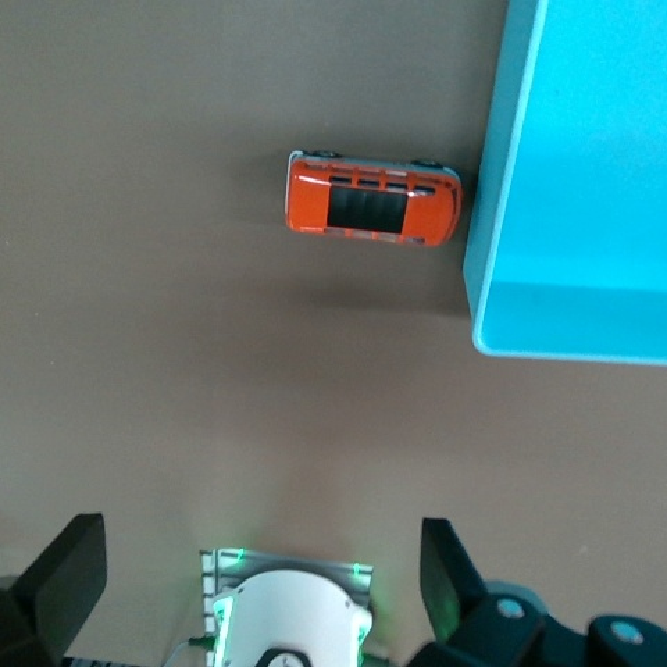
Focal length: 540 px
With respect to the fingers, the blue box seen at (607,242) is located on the right.
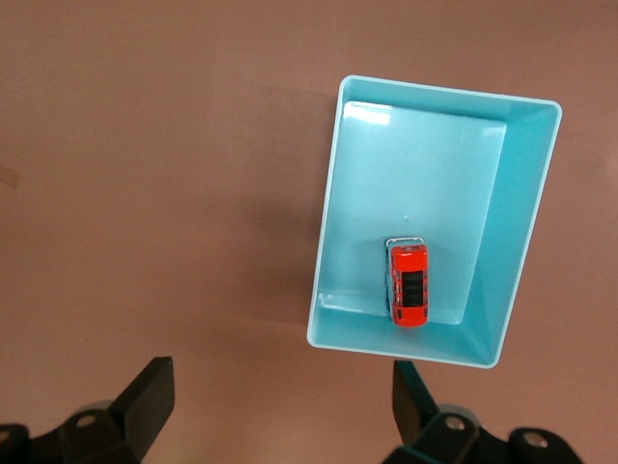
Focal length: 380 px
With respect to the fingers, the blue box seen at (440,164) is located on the right.
